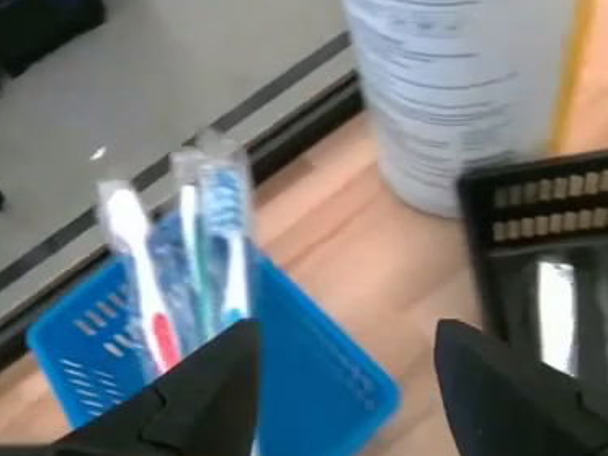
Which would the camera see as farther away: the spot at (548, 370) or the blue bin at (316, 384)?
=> the blue bin at (316, 384)
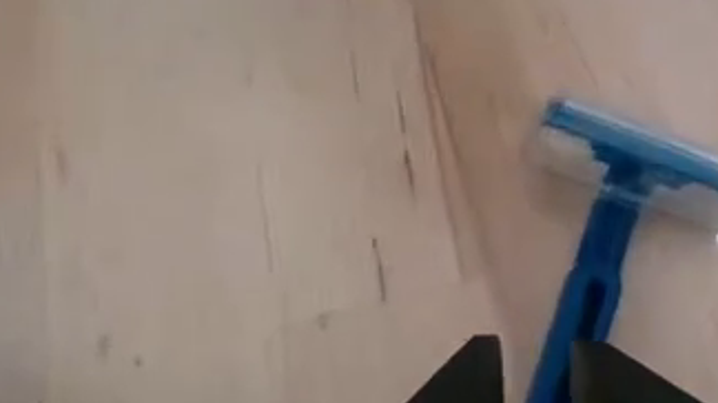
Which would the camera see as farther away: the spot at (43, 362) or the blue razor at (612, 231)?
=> the spot at (43, 362)
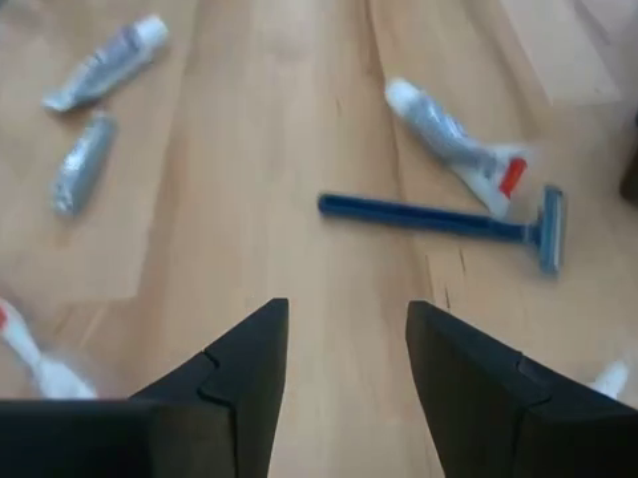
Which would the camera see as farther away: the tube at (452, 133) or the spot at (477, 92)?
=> the spot at (477, 92)
